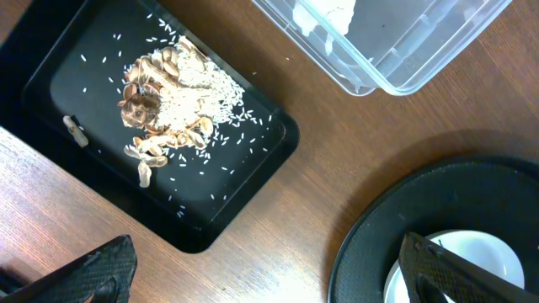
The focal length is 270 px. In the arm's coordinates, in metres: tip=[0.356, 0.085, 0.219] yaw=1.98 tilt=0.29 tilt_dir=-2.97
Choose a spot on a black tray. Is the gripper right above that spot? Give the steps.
Black tray: pixel (45, 76)
Where the gripper would land: (256, 147)
Gap right in the image ≈ -0.225 m
Gap up in the image ≈ 0.078 m
Image right, in the arm's axes = (cos(yaw), sin(yaw)) = (cos(1.98), sin(1.98)) = (-0.398, 0.917)
Image up, in the arm's axes = (-sin(yaw), cos(yaw)) = (-0.917, -0.398)
Move = gap right * image right + gap up * image up = -0.225 * (-0.398, 0.917) + 0.078 * (-0.917, -0.398) = (0.018, -0.237) m
Goal = tip + move = (0.356, 0.085) + (0.018, -0.237) = (0.374, -0.152) m
Length of the move = sqrt(0.018^2 + (-0.237)^2) = 0.238 m
Lined up (within 0.02 m)? 0.238 >= 0.02, so no
